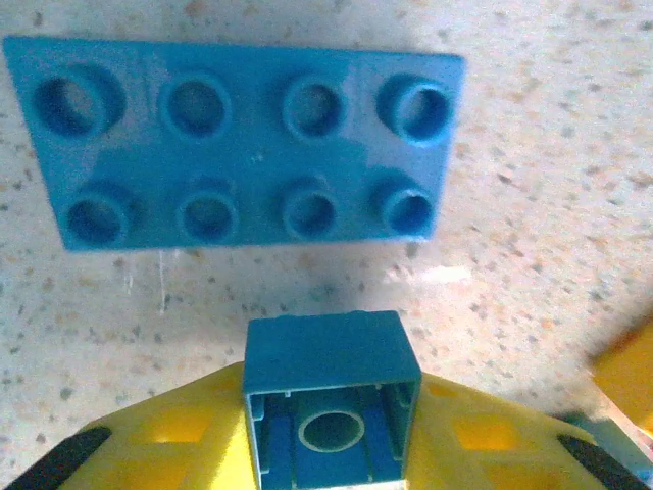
Prompt: Compute the norm of the vector from the point at (89,25) to the flat blue eight-stud brick located at (236,143). A rough figure will do.
Response: approximately 0.03 m

Prompt: What's the 3D distance the point at (292,324) to the point at (647,159)? A rough figure will do.
Response: approximately 0.09 m

Prompt: Where along the depth axis is the point at (292,324), counting from the camera? A rough figure will do.
Response: approximately 0.08 m

Prompt: The point at (508,436) is how far from the small blue brick located at (332,403)? A rough figure will do.
Response: approximately 0.03 m

